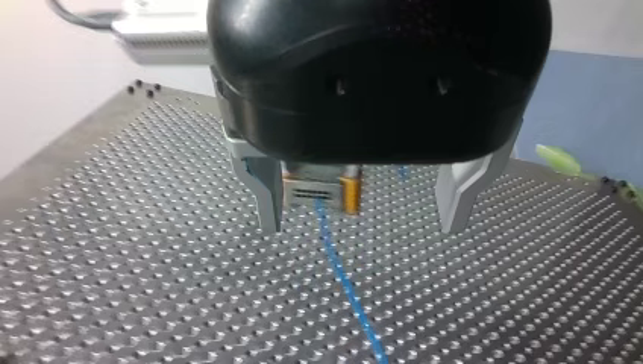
[request] Which is farther out, the point at column 29, row 72 or the point at column 20, row 341? Reply in plain English.
[reply] The more distant is the point at column 29, row 72.
[request] How far into the scene is the connector at column 314, row 191, counting from the camera? Report lengths in centimeters. Reply in plain English.
[reply] Roughly 33 cm from the viewpoint.
[request] what is distance of the point at column 528, row 148 to the camera
Report lengths in centimeters. Reply in plain English.
[reply] It's roughly 86 cm from the lens.
[request] I want to know how far the point at column 234, row 225 is from the camera. Report lengths in centimeters. Reply in plain English.
[reply] Estimated at 49 cm.
[request] depth from camera for the point at column 517, row 318
Report lengths in centimeters. Reply in plain English.
[reply] I'd say 46 cm.
[request] How far are the point at column 29, row 72 and the connector at column 314, row 191 from each other? Report lengths in centimeters. Reply in plain English.
[reply] About 106 cm apart.
[request] depth from camera for the point at column 158, row 307
Report lengths in centimeters. Reply in plain English.
[reply] Looks like 38 cm.
